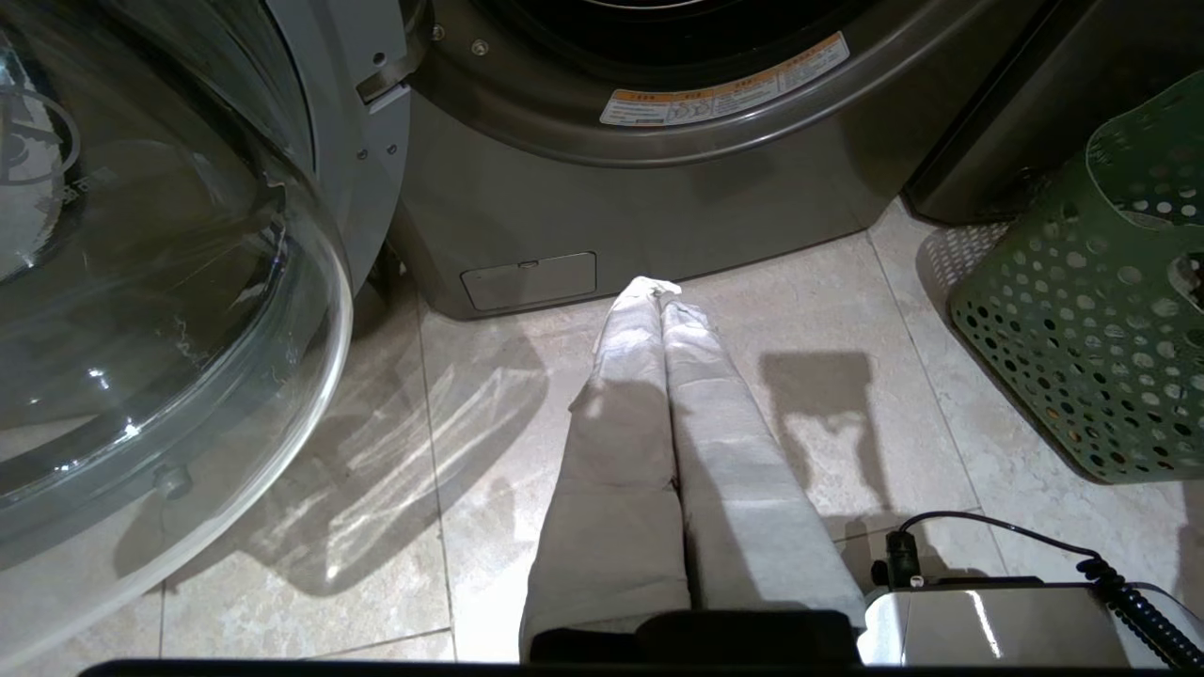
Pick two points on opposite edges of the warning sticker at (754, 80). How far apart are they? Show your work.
True size ≈ 23.7 cm
Opposite edges: (600, 120), (848, 56)
Size in pixels = √((848 - 600)² + (120 - 56)²) = 256 px
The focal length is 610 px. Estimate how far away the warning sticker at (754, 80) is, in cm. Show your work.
Distance = focal length · true size / size in pixels = 610 · 23.7 / 256 = 56.5 cm
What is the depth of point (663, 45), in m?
0.533
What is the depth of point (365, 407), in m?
0.790
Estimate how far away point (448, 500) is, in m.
0.748
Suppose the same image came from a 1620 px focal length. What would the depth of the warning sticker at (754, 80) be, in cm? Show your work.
Distance = focal length · true size / size in pixels = 1620 · 23.7 / 256 = 150.0 cm
